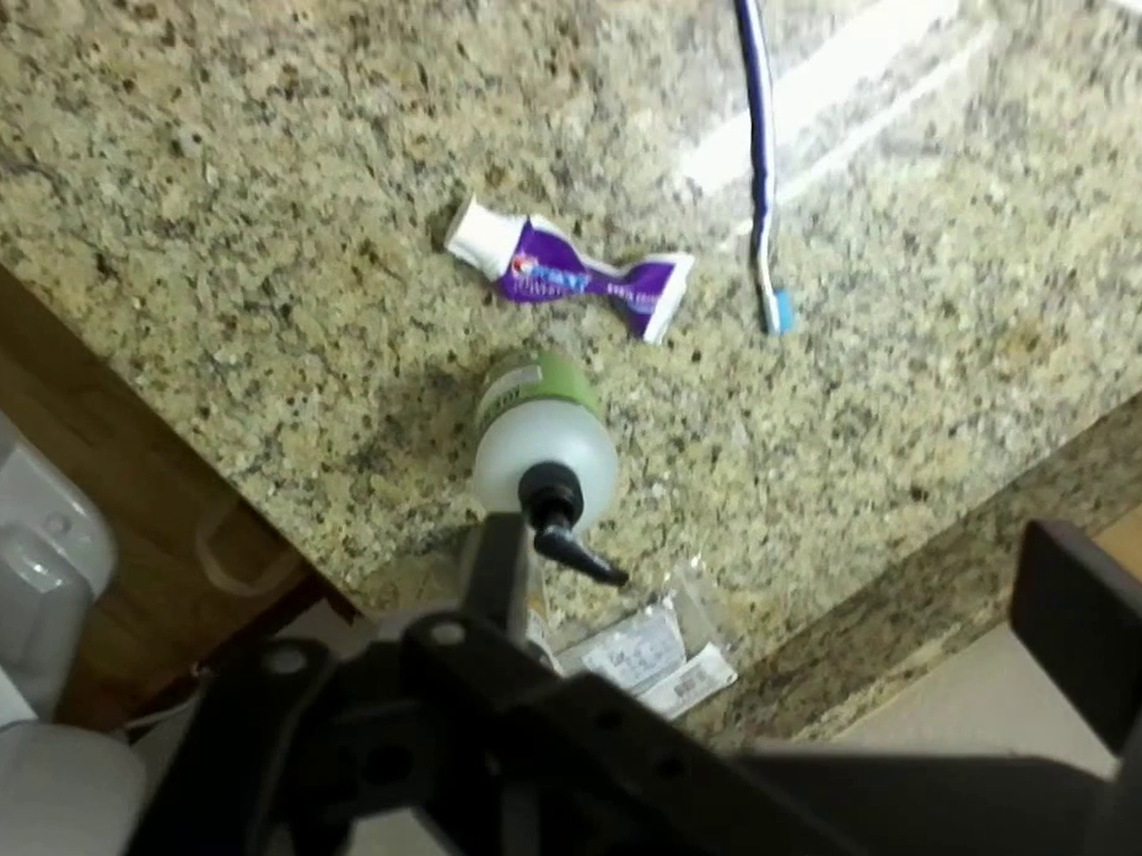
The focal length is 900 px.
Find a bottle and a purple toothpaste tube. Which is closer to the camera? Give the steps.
Bottle: at (544, 470), depth ≈ 38.7 cm
Purple toothpaste tube: at (511, 247), depth ≈ 46.0 cm
Comparison: 38.7 < 46.0
Closer: bottle
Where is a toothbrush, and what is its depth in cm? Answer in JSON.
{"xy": [779, 321], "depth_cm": 51.2}
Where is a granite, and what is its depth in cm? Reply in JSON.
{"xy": [1079, 173], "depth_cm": 51.4}
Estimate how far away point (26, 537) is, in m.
1.304
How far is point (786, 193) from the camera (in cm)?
49.5
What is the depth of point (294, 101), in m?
0.448
